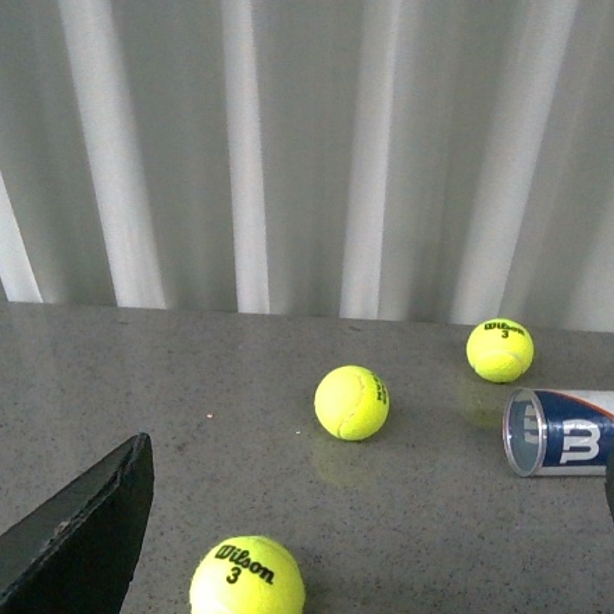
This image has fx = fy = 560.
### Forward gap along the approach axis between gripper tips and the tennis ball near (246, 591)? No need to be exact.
Close to 0.12 metres.

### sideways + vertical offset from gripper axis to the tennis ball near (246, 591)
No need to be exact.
You'd move 0.05 metres left and 0.21 metres down.

